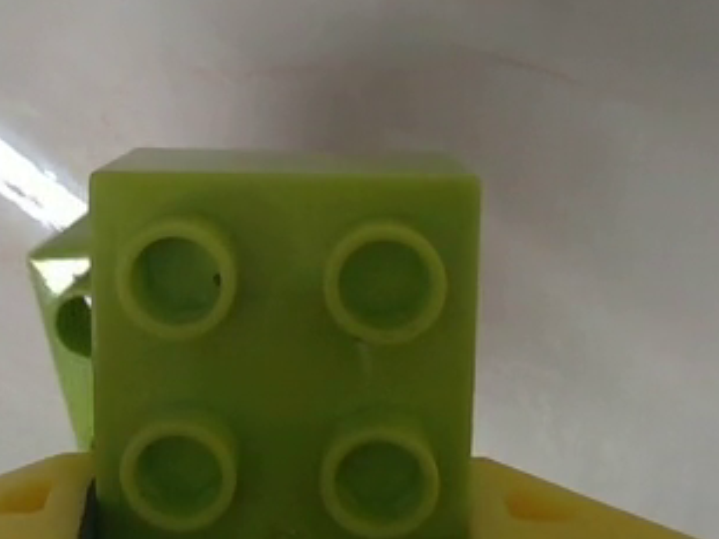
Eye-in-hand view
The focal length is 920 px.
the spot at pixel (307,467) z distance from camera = 3.1 in
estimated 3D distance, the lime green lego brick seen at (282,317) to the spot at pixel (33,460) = 5.0 in
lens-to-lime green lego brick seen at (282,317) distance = 3.0 in
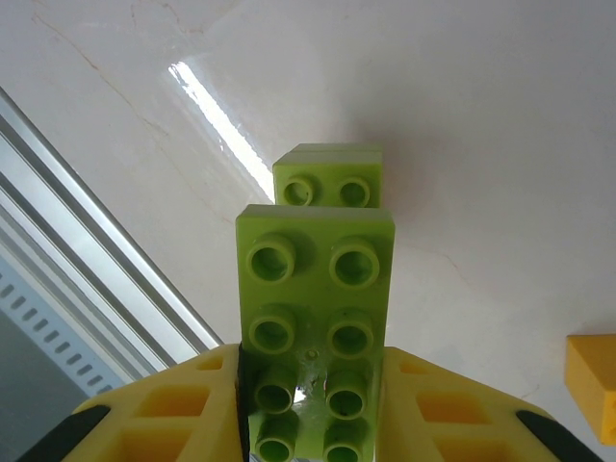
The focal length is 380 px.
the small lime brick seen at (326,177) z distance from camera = 4.3 in
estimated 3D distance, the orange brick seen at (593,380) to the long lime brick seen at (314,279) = 6.7 in
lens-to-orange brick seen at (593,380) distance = 6.7 in
